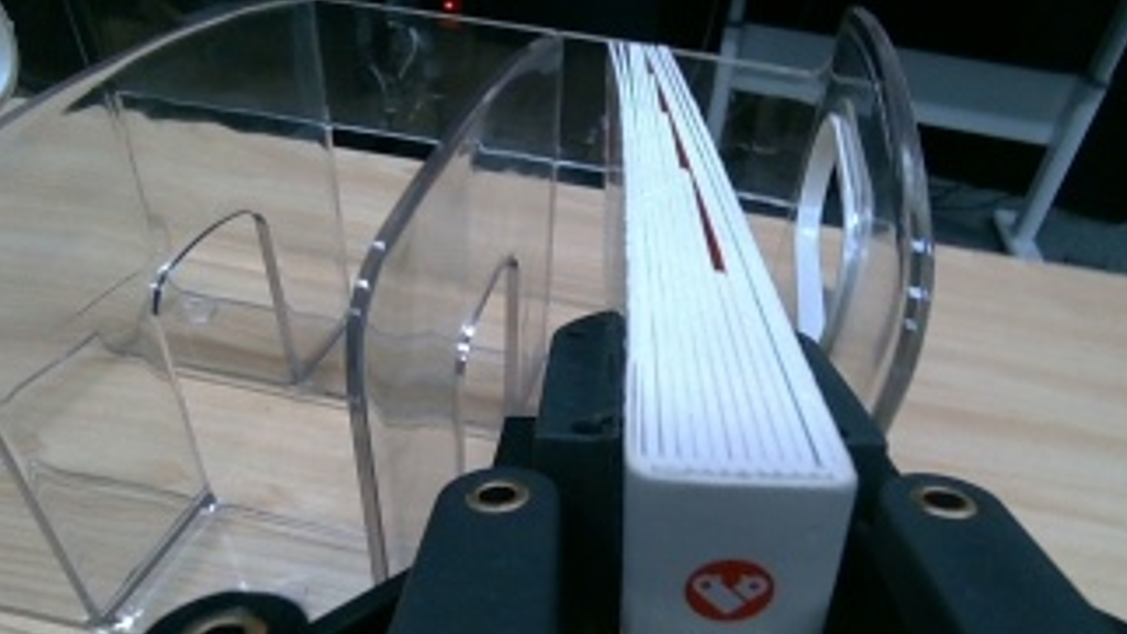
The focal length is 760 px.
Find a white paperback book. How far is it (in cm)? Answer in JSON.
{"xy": [743, 481], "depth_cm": 6.5}
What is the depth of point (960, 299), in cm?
35.8
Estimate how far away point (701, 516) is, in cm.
6.6
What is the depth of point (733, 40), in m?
1.592
